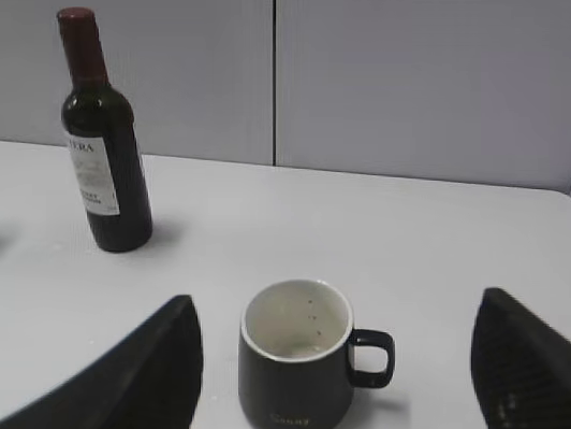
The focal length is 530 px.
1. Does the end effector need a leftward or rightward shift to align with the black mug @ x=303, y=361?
left
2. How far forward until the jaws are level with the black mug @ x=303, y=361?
6.7 in
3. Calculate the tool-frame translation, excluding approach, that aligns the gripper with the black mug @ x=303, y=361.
left: 0.8 in, down: 5.8 in
